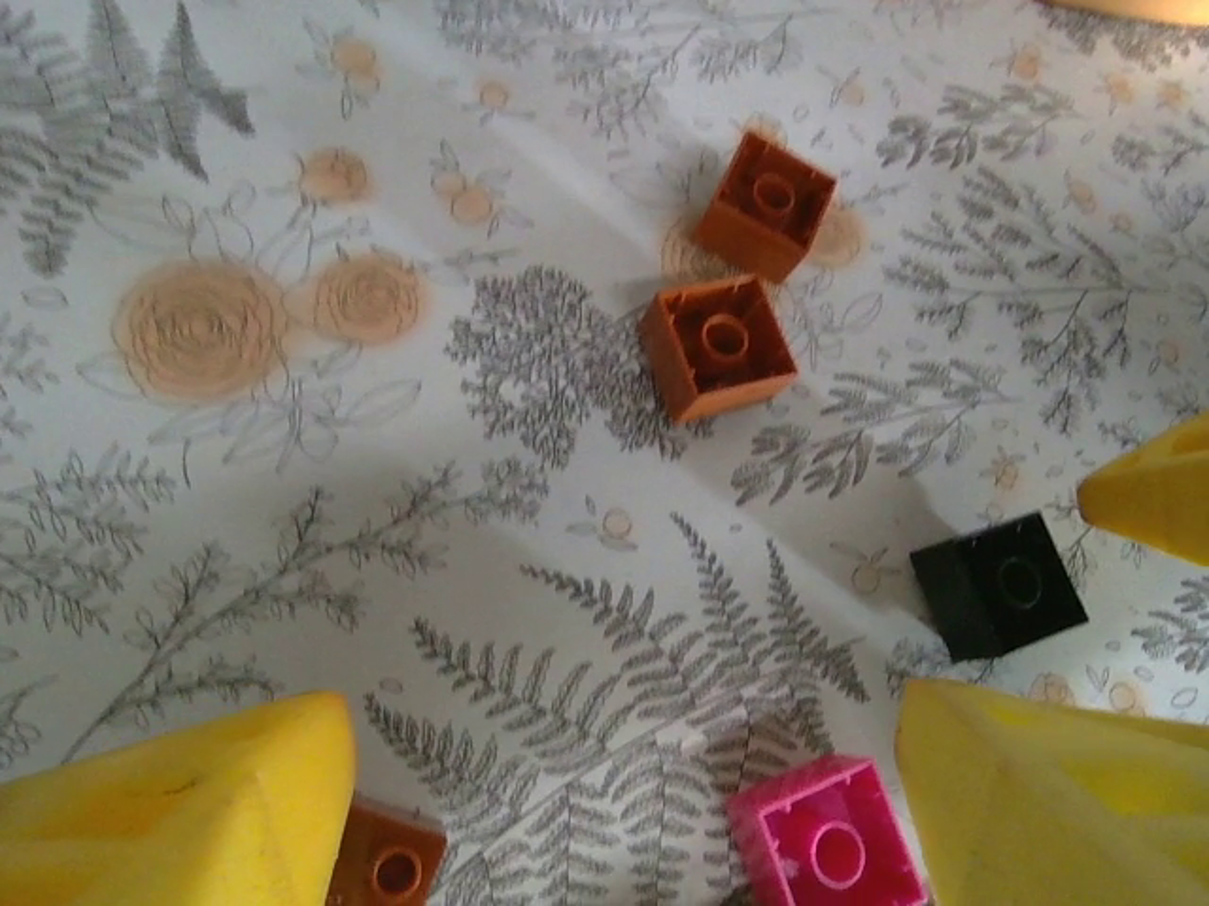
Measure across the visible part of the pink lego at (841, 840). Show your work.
Real span ≈ 3.5 cm
Opposite edges: (748, 872), (897, 822)
Span in pixels = √((897 - 748)² + (872 - 822)²) = 157 px
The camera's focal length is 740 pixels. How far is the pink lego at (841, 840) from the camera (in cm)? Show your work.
Distance from the camera = focal length · real span / span in pixels = 740 · 3.5 / 157 = 16.5 cm
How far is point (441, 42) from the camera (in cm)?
23.1
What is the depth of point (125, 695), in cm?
15.7
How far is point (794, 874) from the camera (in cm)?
16.1
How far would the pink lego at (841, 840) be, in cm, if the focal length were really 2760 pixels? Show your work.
Distance from the camera = focal length · real span / span in pixels = 2760 · 3.5 / 157 = 61.5 cm
